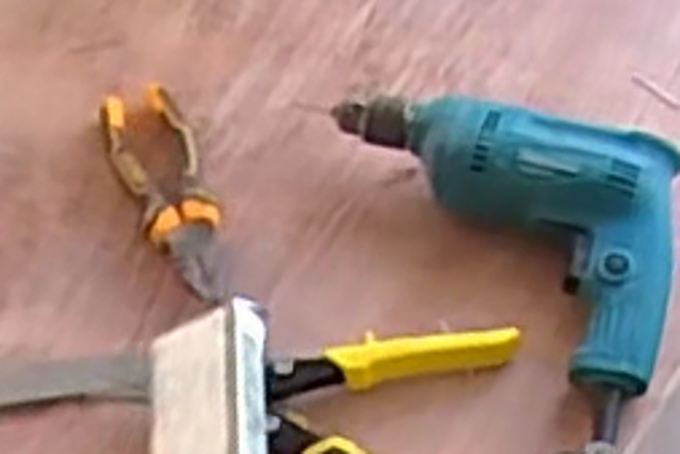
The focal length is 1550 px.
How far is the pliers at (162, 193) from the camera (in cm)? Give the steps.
Edges: (131, 94), (205, 301)
True size across the view ≈ 14.0 cm
Size in pixels = √((205 − 131)² + (301 − 94)²) = 220 px
Depth = focal length × true size / size in pixels = 1550 × 14.0 / 220 = 98.6 cm
